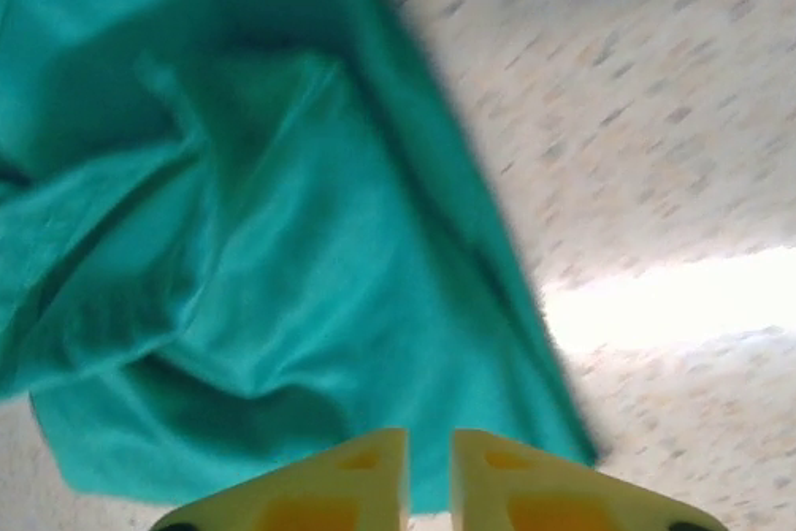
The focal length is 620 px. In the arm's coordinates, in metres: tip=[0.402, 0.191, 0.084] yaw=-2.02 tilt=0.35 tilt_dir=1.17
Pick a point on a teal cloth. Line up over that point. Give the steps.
Teal cloth: at (206, 229)
Going straight down, the gripper lands at: (528, 240)
Error right in the picture: about -0.069 m
Error up in the picture: about 0.008 m
Picture right, in the arm's axes = (cos(yaw), sin(yaw)) = (cos(-2.02), sin(-2.02)) = (-0.434, -0.901)
Picture up, in the arm's axes = (-sin(yaw), cos(yaw)) = (0.901, -0.434)
Move = error right * picture right + error up * picture up = -0.069 * (-0.434, -0.901) + 0.008 * (0.901, -0.434) = (0.037, 0.059) m
Target = tip + move = (0.402, 0.191) + (0.037, 0.059) = (0.439, 0.250) m
Distance to move = sqrt(0.037^2 + 0.059^2) = 0.070 m
Lined up before moving (within 0.02 m)? 0.070 >= 0.02, so no
